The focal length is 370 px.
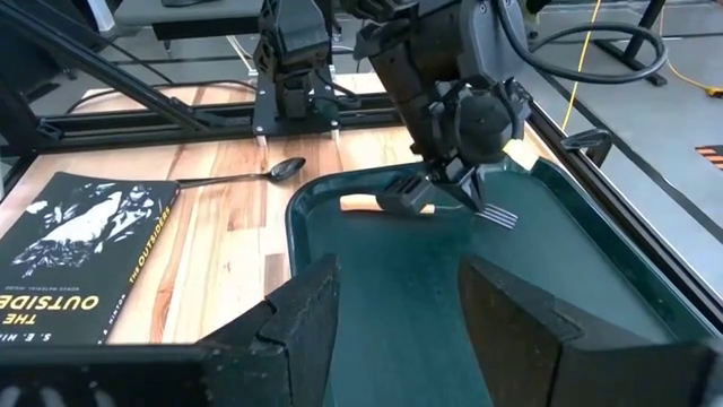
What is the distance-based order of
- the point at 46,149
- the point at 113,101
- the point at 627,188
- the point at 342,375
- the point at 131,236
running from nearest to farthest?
the point at 342,375 → the point at 131,236 → the point at 46,149 → the point at 113,101 → the point at 627,188

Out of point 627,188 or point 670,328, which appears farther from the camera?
point 627,188

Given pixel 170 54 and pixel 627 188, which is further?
pixel 170 54

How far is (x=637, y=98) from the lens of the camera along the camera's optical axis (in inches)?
90.13

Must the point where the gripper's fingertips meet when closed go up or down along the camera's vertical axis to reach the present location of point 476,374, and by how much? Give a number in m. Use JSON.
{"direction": "down", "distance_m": 0.125}

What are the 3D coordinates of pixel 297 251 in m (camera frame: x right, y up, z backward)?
(-0.075, -0.051, -0.381)

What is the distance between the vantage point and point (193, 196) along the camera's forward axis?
0.446 metres

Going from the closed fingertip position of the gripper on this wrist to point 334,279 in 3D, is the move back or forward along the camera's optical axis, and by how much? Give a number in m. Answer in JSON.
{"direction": "back", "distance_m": 0.021}

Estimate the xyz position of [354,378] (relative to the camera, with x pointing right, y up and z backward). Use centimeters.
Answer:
(-1.3, -14.4, -29.8)

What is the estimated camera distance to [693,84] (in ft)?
7.994

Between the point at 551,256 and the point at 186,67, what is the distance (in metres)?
2.639

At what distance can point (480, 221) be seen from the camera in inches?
16.65

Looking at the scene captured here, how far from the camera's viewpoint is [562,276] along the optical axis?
0.371 meters

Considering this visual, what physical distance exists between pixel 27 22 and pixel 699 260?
2.008 meters

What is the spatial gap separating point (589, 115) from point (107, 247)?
2.427 m

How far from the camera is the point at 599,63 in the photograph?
2633mm

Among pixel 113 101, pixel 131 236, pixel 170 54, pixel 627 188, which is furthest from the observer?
pixel 170 54

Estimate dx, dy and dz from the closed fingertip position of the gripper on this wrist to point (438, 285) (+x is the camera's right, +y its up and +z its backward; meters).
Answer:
(0.058, -0.064, -0.253)

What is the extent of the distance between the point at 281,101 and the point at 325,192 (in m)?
0.163

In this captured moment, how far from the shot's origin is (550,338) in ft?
0.201

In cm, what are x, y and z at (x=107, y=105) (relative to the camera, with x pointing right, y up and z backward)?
(-41.4, 15.3, -57.1)

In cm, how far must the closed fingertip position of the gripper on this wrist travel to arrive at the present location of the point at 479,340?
3.0

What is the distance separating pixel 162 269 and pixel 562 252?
0.421 metres

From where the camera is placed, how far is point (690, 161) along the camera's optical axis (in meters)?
1.863

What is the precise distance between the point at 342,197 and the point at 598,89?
100.71 inches

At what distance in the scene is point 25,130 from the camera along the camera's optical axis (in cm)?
47.2
